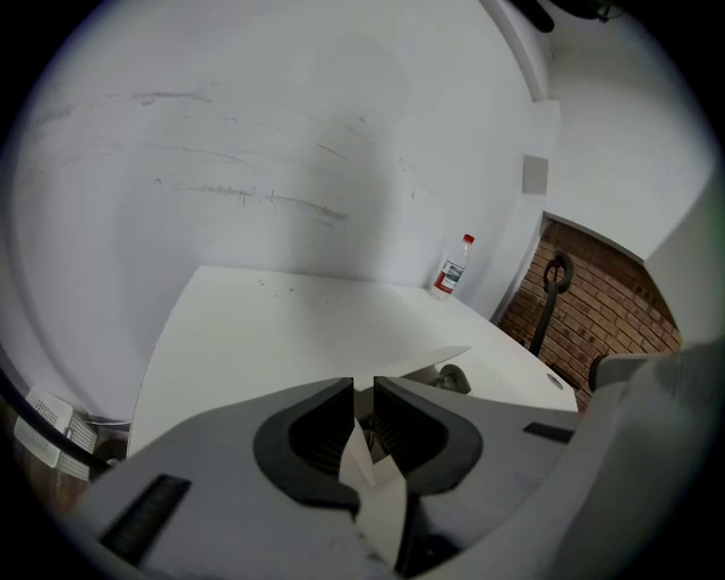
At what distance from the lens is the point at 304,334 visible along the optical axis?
0.208m

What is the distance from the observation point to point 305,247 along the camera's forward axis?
340 millimetres

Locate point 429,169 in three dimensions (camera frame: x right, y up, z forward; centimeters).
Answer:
(18.1, 32.4, 39.1)

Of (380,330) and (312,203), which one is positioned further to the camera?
(312,203)

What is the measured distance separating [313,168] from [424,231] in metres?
0.358

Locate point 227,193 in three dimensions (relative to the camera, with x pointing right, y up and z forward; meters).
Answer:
(-0.229, 0.161, 0.220)

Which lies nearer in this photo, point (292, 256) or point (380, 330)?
point (380, 330)

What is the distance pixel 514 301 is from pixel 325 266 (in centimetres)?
125.9

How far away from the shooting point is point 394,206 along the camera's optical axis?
0.400 metres

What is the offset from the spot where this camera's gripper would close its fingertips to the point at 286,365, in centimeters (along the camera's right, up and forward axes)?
(-8.8, -2.6, 5.0)

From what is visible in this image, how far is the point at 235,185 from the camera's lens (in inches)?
8.71

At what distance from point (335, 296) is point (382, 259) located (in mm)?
195

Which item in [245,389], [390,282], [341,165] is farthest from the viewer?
[390,282]

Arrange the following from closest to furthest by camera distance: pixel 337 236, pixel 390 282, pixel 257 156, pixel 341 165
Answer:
pixel 257 156
pixel 341 165
pixel 337 236
pixel 390 282

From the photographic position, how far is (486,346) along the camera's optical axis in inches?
13.98

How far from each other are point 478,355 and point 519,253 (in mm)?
893

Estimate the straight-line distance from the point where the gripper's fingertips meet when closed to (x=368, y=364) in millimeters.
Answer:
100

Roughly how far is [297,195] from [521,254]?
3.779 feet

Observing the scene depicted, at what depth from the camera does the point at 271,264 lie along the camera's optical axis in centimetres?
31.9

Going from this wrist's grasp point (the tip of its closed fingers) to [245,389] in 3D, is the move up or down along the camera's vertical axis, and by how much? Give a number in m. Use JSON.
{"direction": "down", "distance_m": 0.035}

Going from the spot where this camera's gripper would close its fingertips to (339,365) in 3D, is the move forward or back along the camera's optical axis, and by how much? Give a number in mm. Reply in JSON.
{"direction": "forward", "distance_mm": 75}

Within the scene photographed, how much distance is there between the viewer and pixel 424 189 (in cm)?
41.6

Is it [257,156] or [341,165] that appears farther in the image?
[341,165]

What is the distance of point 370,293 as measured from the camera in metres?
0.396

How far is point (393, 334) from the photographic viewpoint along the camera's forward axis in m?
0.278

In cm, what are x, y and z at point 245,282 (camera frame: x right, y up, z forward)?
(-20.0, 1.0, 25.6)

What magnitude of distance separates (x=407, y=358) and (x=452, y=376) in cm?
6.8
